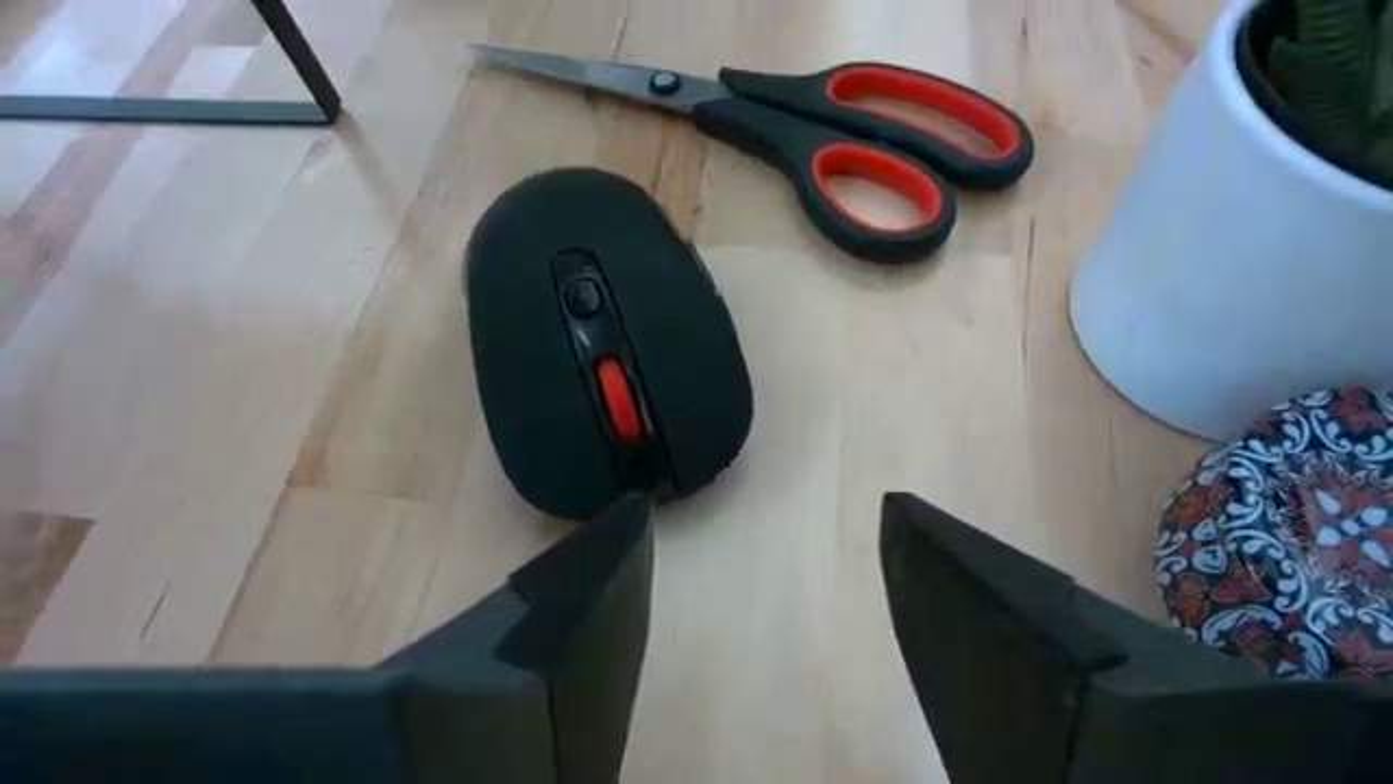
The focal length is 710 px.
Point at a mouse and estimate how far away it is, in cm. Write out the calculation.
Location: (606, 345)
Opposite edges: (476, 367), (726, 306)
Apparent size = sqrt((726 - 476)**2 + (367 - 306)**2) = 257 px
True size ~ 5.9 cm
Distance from the camera = focal length * true size / apparent size = 710 * 5.9 / 257 = 16.3 cm
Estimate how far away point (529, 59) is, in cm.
25.6
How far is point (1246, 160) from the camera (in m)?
0.124
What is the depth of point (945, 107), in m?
0.226
